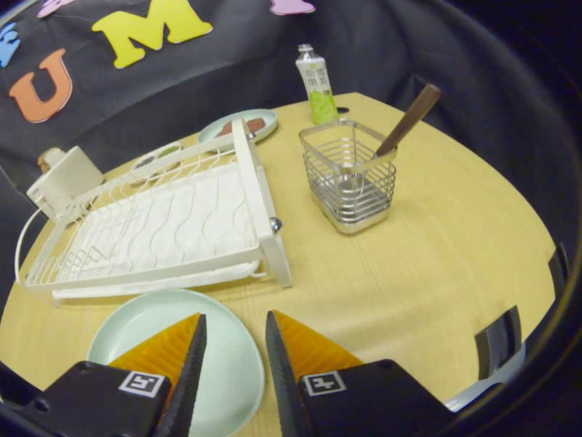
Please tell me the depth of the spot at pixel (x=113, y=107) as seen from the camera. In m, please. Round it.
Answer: 0.53 m
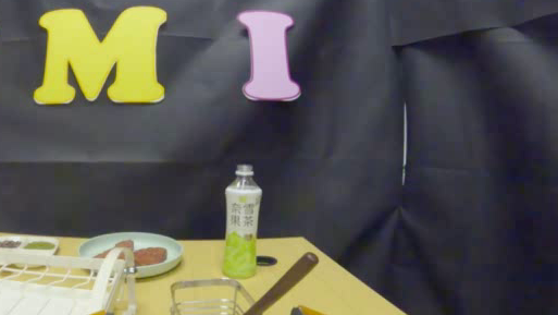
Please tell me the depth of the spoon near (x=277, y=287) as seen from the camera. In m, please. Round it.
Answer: 0.27 m
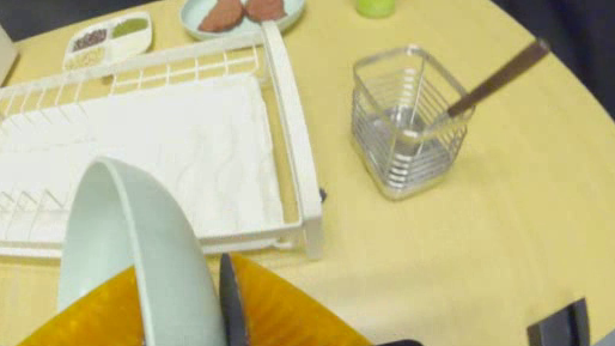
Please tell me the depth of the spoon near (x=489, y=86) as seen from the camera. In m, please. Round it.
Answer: 0.26 m
